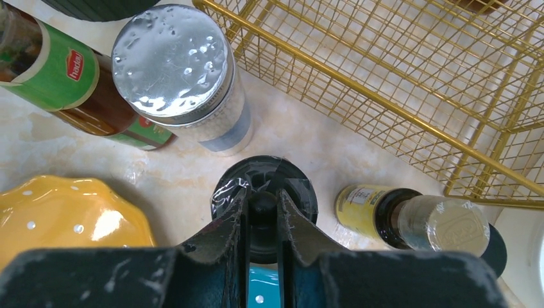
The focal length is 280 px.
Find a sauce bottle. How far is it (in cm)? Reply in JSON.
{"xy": [55, 72], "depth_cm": 12.8}
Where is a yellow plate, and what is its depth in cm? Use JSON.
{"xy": [61, 212], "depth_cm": 25.9}
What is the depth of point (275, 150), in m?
0.275
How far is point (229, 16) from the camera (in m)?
0.169
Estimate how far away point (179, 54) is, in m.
0.129
